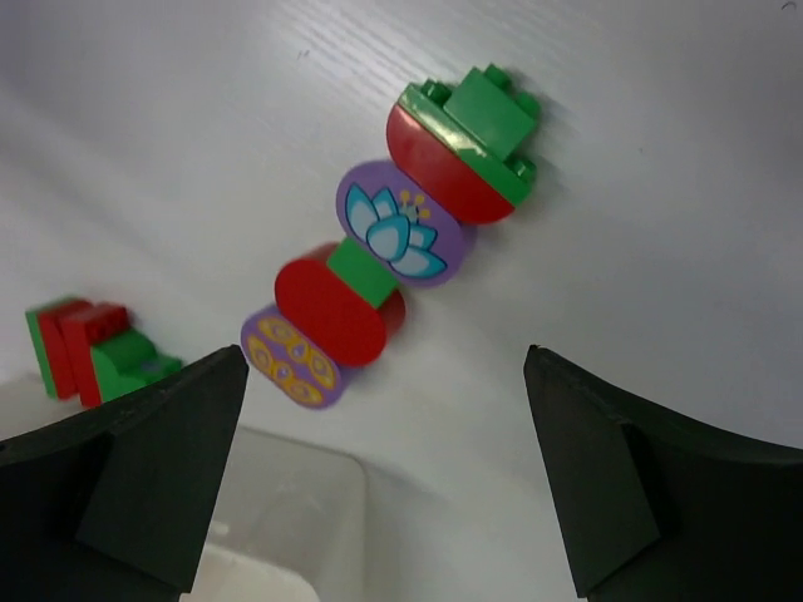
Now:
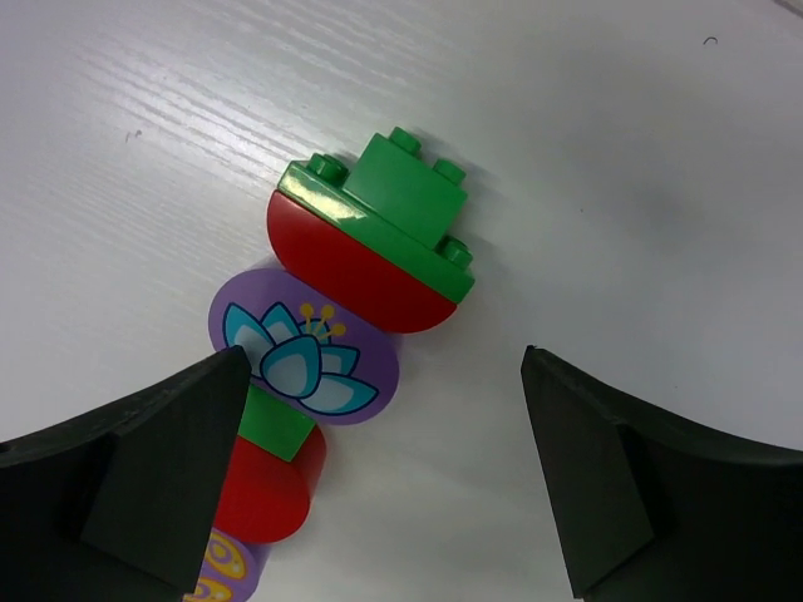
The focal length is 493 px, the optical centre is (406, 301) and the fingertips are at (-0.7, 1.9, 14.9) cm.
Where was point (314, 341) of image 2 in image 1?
[406, 220]
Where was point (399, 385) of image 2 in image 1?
[465, 263]
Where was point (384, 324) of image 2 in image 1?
[458, 214]
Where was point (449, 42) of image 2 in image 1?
out of view
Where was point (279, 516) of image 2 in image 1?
[363, 347]
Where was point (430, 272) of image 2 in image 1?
[499, 180]
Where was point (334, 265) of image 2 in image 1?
[429, 165]
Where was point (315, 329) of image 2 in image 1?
[409, 211]
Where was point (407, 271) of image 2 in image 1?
[481, 177]
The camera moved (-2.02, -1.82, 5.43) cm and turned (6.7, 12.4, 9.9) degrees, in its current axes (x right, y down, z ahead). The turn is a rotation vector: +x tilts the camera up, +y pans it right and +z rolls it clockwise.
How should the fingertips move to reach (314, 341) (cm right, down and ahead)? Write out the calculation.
In image 1: (406, 220)
Lens distortion: small
Without the rotation = (406, 220) rotated by (-6.7, -12.4, -9.9) degrees = (289, 287)
Shift in y = 287 - 341 = -54 px
Pixels from centre = 287 - 301 = -14 px
Depth = (focal length * move down - pixels from centre * move ahead) / shift = (493 * (-1.82) - (-14) * 5.43) / (-54) = (-897.26 - (-76.02)) / (-54) = -821.24 / (-54) = 15.2 cm
Right of the camera = (x - centre x) * depth / focal length = (314 - 406) * 15.2 / 493 = -2.8 cm
Down from the camera = (y - centre y) * depth / focal length = (341 - 301) * 15.2 / 493 = 1.2 cm
From the fingertips = (right, down, depth) - fingertips = (-2.8, 1.2, 15.2) - (-0.7, 1.9, 14.9) = (-2.1, -0.7, 0.3) cm
Between the fingers? maybe
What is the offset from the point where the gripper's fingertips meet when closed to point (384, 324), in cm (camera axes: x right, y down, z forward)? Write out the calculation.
In image 1: (458, 214)
Lens distortion: small
Without the rotation = (458, 214) rotated by (-6.7, -12.4, -9.9) degrees = (341, 274)
Shift in y = 274 - 324 = -50 px
Pixels from centre = 274 - 301 = -27 px
Depth = (focal length * move down - pixels from centre * move ahead) / shift = (493 * (-1.82) - (-27) * 5.43) / (-50) = (-897.26 - (-146.61)) / (-50) = -750.65 / (-50) = 15.0 cm
Right of the camera = (x - centre x) * depth / focal length = (384 - 406) * 15.0 / 493 = -0.7 cm
Down from the camera = (y - centre y) * depth / focal length = (324 - 301) * 15.0 / 493 = 0.7 cm
From the fingertips = (right, down, depth) - fingertips = (-0.7, 0.7, 15.0) - (-0.7, 1.9, 14.9) = (0.0, -1.2, 0.1) cm
Between the fingers? maybe
